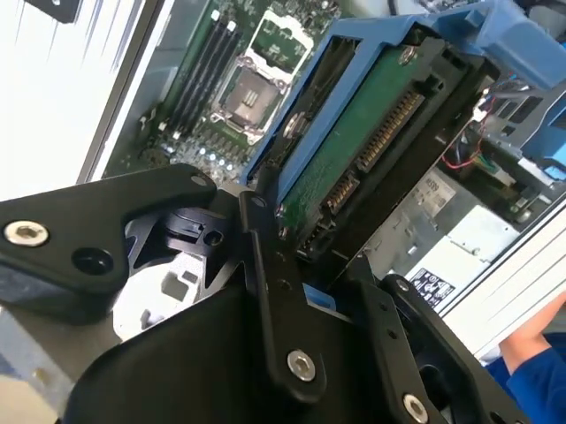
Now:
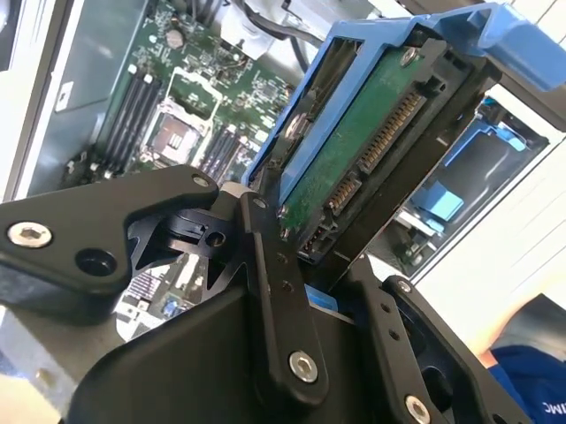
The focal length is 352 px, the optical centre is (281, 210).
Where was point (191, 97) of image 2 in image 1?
[272, 49]
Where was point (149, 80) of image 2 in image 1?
[231, 28]
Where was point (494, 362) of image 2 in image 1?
[547, 346]
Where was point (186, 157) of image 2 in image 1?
[261, 116]
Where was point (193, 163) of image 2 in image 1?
[267, 124]
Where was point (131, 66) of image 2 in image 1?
[214, 12]
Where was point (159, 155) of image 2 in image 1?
[232, 115]
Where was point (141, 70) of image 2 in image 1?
[222, 18]
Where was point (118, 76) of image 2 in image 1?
[196, 24]
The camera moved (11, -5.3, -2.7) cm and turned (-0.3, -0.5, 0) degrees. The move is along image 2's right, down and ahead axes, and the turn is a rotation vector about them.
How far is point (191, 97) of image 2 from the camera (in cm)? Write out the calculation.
Match in image 1: (272, 49)
Lens distortion: small
With the camera's turn undone = (272, 49) rotated by (0.3, 0.5, 0) degrees = (275, 47)
Parallax in x = 275 − 191 = 84 px
Pixels from centre = 275 − 281 = -6 px
Depth = (focal length × move right − pixels from centre × move ahead) ÷ parallax = (352 × 11 − (-6) × (-2.7)) ÷ 84 = (3872 − 16.2) ÷ 84 = 3855.8 ÷ 84 = 45.9 cm
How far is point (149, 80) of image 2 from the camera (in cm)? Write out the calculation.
Match in image 1: (231, 28)
Lens distortion: small
With the camera's turn undone = (231, 28) rotated by (0.3, 0.5, 0) degrees = (234, 26)
Parallax in x = 234 − 149 = 85 px
Pixels from centre = 234 − 281 = -47 px
Depth = (focal length × move right − pixels from centre × move ahead) ÷ parallax = (352 × 11 − (-47) × (-2.7)) ÷ 85 = (3872 − 126.9) ÷ 85 = 3745.1 ÷ 85 = 44.1 cm
